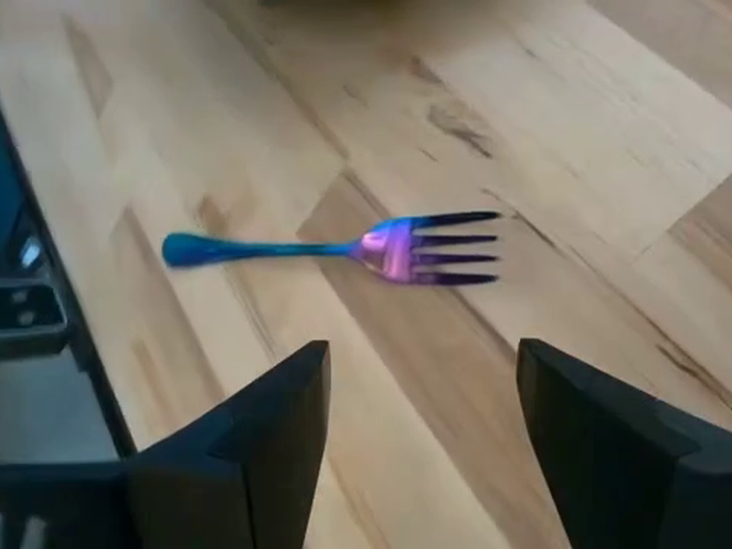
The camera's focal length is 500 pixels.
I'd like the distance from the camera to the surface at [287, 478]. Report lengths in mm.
about 75 mm
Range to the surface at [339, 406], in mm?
about 214 mm
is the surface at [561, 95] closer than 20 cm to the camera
yes
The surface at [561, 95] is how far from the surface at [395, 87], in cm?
about 7 cm
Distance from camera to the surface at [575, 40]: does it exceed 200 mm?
no
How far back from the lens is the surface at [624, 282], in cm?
about 15 cm
